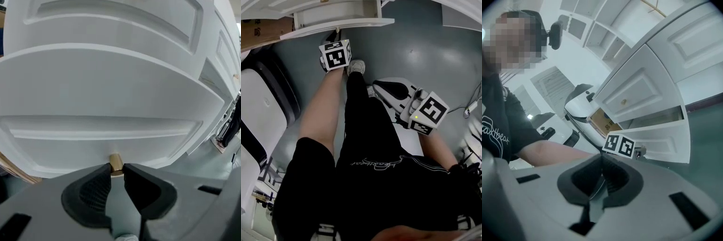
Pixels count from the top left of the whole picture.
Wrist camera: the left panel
- camera depth of the small brass knob at (116, 162): 10.4 centimeters
- camera depth of the surface at (91, 84): 6.3 centimeters
- camera depth of the surface at (122, 81): 6.8 centimeters
